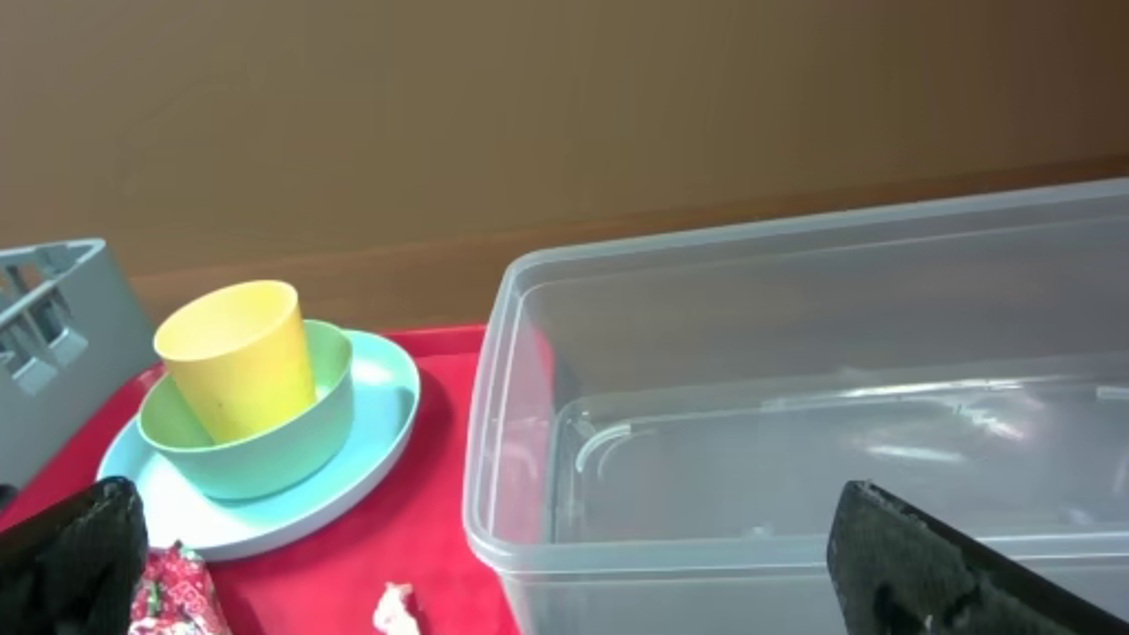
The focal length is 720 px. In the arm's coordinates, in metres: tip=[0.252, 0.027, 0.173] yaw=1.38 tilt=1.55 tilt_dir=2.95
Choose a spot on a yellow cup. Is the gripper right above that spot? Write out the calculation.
Yellow cup: pixel (232, 342)
Where the gripper would land: below the image
Error right in the image ≈ -0.150 m
Error up in the image ≈ 0.235 m
Image right, in the arm's axes = (cos(yaw), sin(yaw)) = (cos(1.38), sin(1.38)) = (0.190, 0.982)
Image up, in the arm's axes = (-sin(yaw), cos(yaw)) = (-0.982, 0.190)
Move = error right * image right + error up * image up = -0.150 * (0.190, 0.982) + 0.235 * (-0.982, 0.190) = (-0.259, -0.103) m
Goal = tip + move = (0.252, 0.027) + (-0.259, -0.103) = (-0.007, -0.076) m
Length of the move = sqrt((-0.259)^2 + (-0.103)^2) = 0.279 m
Lined up (within 0.02 m)? 0.279 >= 0.02, so no
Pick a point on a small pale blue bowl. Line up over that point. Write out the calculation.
Small pale blue bowl: pixel (241, 470)
Where the gripper would land: below the image
Error right in the image ≈ -0.152 m
Error up in the image ≈ 0.200 m
Image right, in the arm's axes = (cos(yaw), sin(yaw)) = (cos(1.38), sin(1.38)) = (0.190, 0.982)
Image up, in the arm's axes = (-sin(yaw), cos(yaw)) = (-0.982, 0.190)
Move = error right * image right + error up * image up = -0.152 * (0.190, 0.982) + 0.200 * (-0.982, 0.190) = (-0.225, -0.111) m
Goal = tip + move = (0.252, 0.027) + (-0.225, -0.111) = (0.027, -0.084) m
Length of the move = sqrt((-0.225)^2 + (-0.111)^2) = 0.251 m
Already lined up (within 0.02 m)? 0.251 >= 0.02, so no
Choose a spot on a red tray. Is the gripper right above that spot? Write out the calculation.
Red tray: pixel (300, 594)
Where the gripper would land: below the image
Error right in the image ≈ -0.118 m
Error up in the image ≈ 0.148 m
Image right, in the arm's axes = (cos(yaw), sin(yaw)) = (cos(1.38), sin(1.38)) = (0.190, 0.982)
Image up, in the arm's axes = (-sin(yaw), cos(yaw)) = (-0.982, 0.190)
Move = error right * image right + error up * image up = -0.118 * (0.190, 0.982) + 0.148 * (-0.982, 0.190) = (-0.168, -0.088) m
Goal = tip + move = (0.252, 0.027) + (-0.168, -0.088) = (0.084, -0.061) m
Length of the move = sqrt((-0.168)^2 + (-0.088)^2) = 0.190 m
Lined up (within 0.02 m)? 0.190 >= 0.02, so no
